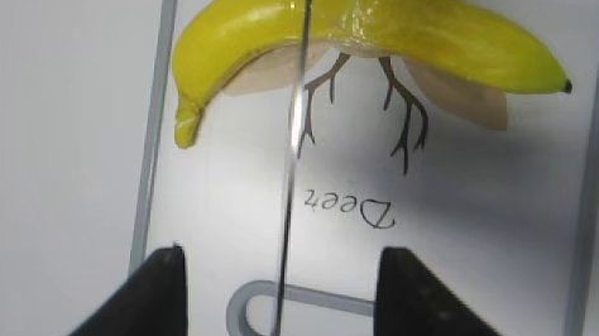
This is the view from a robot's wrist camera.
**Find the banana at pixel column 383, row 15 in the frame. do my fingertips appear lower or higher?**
lower

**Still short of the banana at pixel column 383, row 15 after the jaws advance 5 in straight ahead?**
yes

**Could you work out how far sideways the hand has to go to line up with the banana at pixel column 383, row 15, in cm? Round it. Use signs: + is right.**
+5

